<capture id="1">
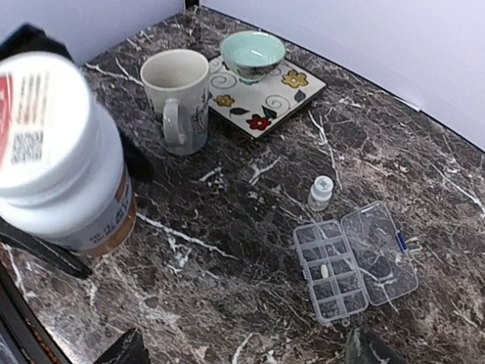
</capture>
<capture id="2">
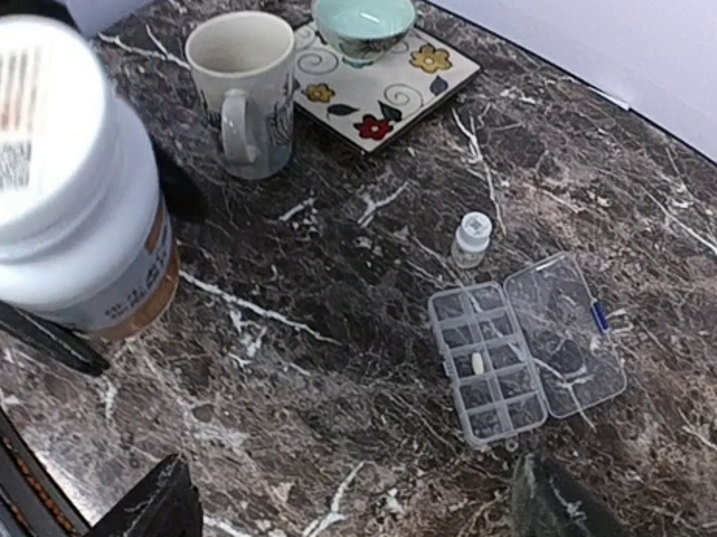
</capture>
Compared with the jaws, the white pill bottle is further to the left in the image.
